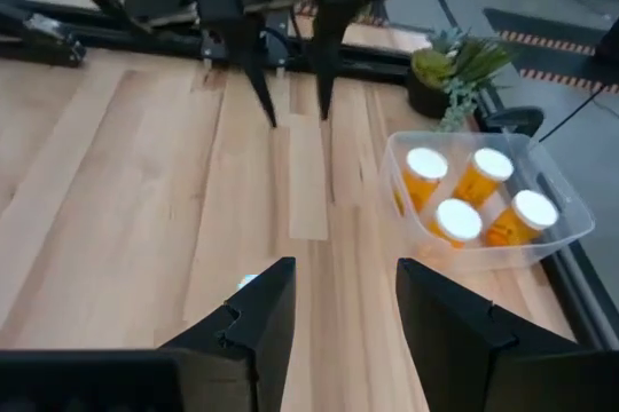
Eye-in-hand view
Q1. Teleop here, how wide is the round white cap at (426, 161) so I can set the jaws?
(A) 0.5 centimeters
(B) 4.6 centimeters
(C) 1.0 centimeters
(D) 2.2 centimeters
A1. B

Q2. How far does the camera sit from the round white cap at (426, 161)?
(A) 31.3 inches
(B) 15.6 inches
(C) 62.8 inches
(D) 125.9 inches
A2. B

